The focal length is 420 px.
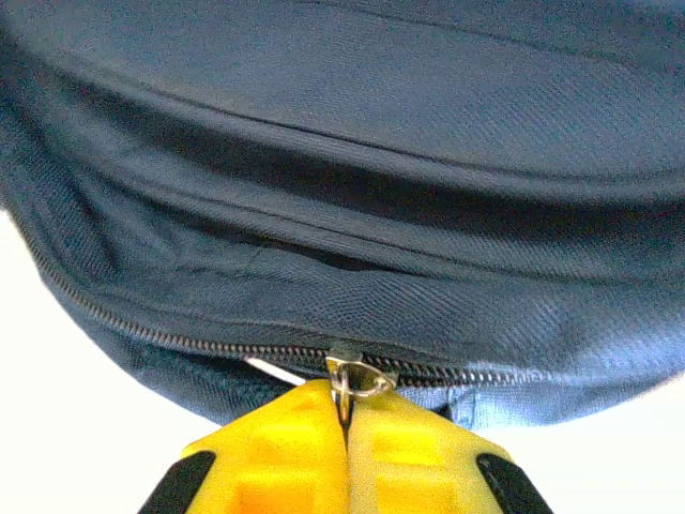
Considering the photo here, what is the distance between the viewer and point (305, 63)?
5.48 inches

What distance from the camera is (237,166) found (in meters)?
0.143

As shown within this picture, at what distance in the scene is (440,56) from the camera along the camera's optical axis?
132mm

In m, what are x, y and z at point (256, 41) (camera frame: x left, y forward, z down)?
(0.029, 0.144, -0.075)

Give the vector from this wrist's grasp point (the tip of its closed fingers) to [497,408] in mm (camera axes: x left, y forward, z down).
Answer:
(-47, 35, 13)

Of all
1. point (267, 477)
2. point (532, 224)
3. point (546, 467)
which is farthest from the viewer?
point (546, 467)

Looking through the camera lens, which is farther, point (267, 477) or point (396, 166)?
point (396, 166)

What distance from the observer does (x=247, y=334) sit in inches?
4.57

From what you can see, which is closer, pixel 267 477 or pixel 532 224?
pixel 267 477

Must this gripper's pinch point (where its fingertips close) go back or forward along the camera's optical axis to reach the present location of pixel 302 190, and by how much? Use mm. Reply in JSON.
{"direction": "forward", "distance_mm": 46}

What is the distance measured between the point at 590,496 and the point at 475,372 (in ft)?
0.325

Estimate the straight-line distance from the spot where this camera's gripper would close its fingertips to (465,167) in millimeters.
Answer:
74

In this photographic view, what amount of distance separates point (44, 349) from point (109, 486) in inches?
3.35

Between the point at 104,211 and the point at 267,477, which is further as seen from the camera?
the point at 104,211

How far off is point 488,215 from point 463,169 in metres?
0.016

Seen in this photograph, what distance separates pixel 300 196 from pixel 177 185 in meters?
0.046

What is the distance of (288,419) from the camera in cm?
7.4

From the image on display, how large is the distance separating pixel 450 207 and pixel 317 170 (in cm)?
4.3

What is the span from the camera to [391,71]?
0.134m

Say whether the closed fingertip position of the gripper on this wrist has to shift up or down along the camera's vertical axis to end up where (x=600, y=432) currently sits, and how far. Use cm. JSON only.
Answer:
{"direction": "down", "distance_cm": 3.0}

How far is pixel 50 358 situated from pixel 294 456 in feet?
0.751

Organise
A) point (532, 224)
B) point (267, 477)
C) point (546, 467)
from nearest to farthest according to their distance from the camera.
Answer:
point (267, 477) → point (532, 224) → point (546, 467)

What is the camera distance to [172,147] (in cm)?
14.9

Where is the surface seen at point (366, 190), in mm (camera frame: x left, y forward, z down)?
(-8, 132, -21)

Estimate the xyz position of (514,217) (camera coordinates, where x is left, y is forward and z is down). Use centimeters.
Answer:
(-5.1, 12.3, -1.1)

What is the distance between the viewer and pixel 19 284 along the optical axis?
9.50 inches

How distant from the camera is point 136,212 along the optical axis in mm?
155
